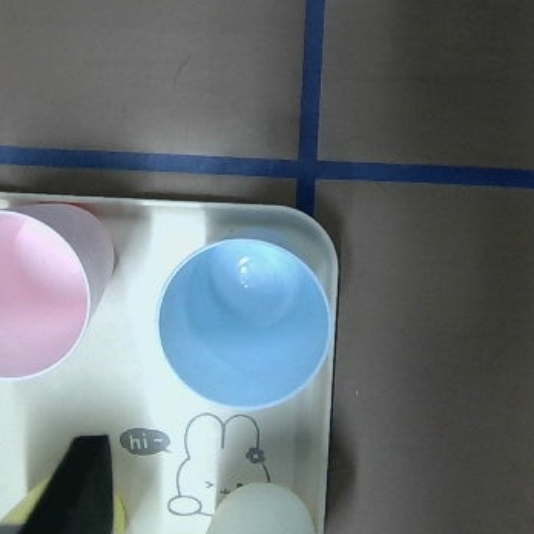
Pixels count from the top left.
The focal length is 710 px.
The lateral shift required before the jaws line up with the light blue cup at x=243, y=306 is 3 centimeters to the left.
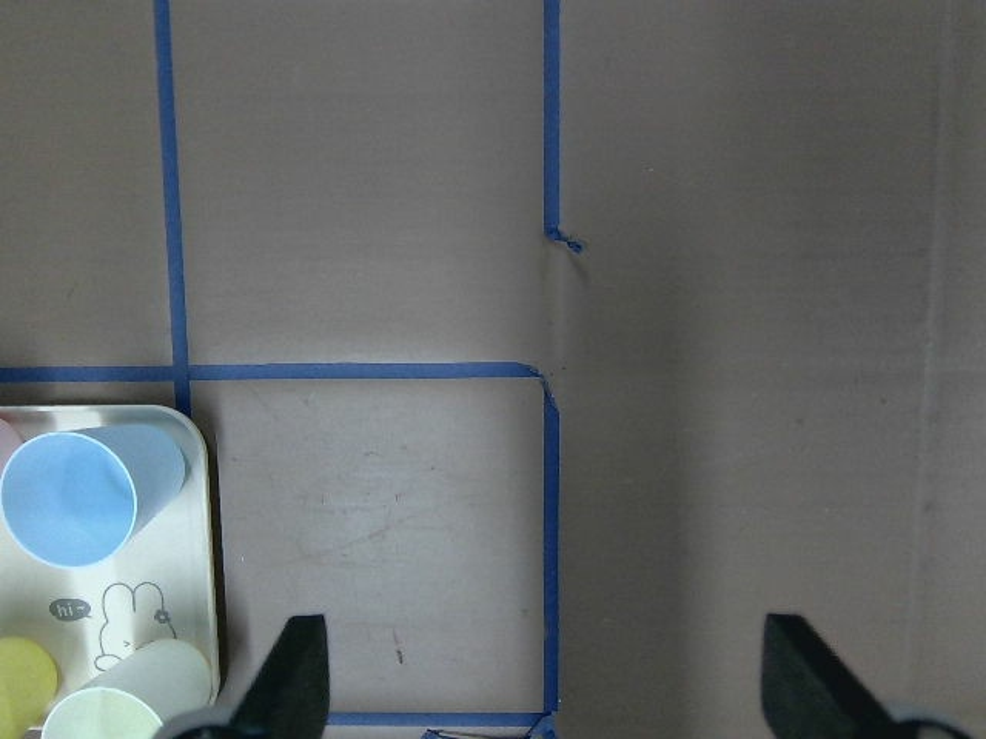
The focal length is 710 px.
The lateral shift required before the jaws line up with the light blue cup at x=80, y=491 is 27 centimeters to the left.
